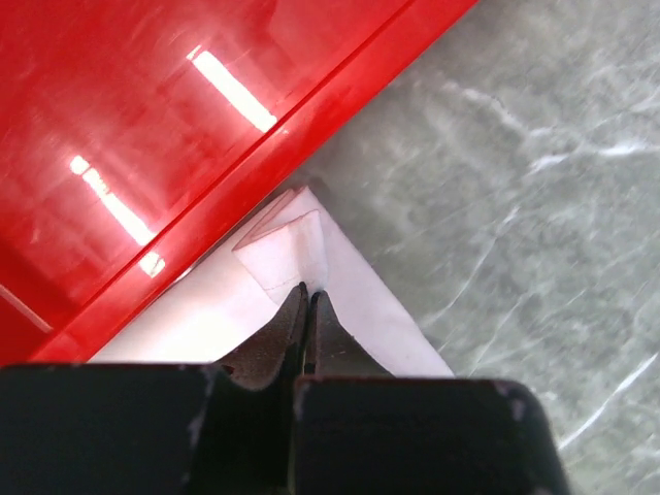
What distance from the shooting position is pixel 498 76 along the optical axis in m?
0.20

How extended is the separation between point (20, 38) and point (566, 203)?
0.27 meters

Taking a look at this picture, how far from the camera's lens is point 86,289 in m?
0.20

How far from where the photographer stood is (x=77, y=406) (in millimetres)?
32

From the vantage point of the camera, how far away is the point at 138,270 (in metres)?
0.12

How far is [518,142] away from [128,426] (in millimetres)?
219

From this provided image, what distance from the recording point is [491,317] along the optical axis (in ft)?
0.73

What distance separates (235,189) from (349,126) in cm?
9.3

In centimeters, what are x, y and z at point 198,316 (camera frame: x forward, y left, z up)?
(20.4, 6.6, -3.3)

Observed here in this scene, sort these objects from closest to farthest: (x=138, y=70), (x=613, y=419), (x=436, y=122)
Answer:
(x=138, y=70)
(x=436, y=122)
(x=613, y=419)

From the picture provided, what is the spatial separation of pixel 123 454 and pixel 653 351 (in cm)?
29.8

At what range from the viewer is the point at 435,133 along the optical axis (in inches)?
7.91

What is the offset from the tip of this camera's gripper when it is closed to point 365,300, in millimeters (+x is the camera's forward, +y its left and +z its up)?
(42, -23, -6)

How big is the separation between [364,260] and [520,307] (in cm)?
10.0

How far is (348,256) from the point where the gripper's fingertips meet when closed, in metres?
0.04

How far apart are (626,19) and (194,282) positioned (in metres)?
0.25

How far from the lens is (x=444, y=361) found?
22.5cm

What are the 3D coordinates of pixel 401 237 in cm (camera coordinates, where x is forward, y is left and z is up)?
(21.0, -3.8, 0.6)

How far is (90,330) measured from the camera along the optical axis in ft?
0.42

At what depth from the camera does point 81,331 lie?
0.13 meters

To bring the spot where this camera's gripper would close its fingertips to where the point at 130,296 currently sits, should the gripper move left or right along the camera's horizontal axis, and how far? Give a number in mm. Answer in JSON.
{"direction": "left", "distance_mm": 56}

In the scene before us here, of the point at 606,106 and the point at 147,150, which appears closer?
the point at 147,150

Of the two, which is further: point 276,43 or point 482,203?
point 482,203

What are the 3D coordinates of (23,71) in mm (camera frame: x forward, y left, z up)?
(176, 134, 79)

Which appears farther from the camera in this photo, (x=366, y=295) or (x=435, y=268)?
(x=435, y=268)

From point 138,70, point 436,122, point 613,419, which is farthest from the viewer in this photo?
point 613,419

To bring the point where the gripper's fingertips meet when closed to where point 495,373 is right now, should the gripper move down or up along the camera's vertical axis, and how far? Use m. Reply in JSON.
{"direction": "down", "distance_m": 0.053}
